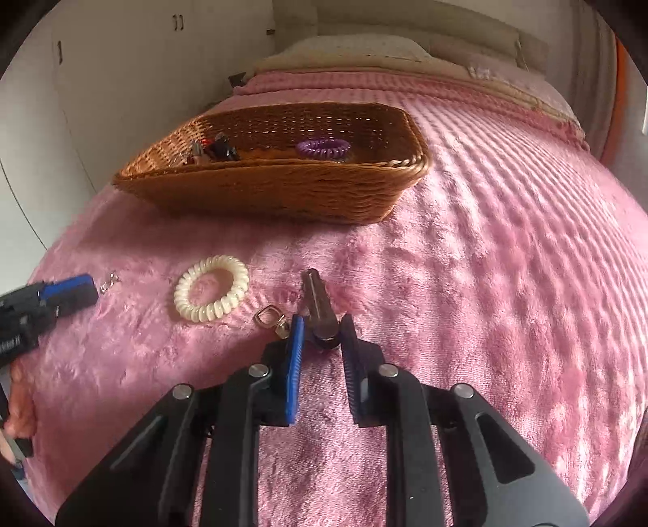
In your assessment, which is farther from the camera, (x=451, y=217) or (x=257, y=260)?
(x=451, y=217)

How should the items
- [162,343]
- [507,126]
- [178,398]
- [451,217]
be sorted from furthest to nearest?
[507,126] > [451,217] > [162,343] > [178,398]

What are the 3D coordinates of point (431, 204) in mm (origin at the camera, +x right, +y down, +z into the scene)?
(98, -54, 208)

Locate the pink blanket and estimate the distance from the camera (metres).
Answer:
[506, 284], 0.146 metres

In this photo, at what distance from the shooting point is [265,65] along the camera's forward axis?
0.819 metres

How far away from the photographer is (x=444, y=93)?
2.177 feet

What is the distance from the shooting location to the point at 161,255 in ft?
0.598

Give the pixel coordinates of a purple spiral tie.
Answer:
(322, 146)

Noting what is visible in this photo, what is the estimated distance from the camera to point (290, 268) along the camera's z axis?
166 millimetres

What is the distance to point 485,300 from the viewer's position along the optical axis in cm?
13.9

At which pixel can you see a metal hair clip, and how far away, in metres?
(318, 302), 0.136 metres

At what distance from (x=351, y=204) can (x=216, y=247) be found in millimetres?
107

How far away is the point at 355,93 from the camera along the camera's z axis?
1.972 feet

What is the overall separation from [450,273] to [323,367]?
0.344 feet

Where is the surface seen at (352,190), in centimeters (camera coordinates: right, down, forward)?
(1.8, -4.5, 14.9)

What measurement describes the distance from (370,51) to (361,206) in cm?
104.9

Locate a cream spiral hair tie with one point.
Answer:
(209, 288)

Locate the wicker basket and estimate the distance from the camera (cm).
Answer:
[283,190], 15.8 cm

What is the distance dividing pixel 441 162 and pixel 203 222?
10.83 inches

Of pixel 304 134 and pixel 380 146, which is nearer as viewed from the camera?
pixel 380 146

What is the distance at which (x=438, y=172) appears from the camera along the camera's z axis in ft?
0.821

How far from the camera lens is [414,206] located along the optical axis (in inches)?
8.12
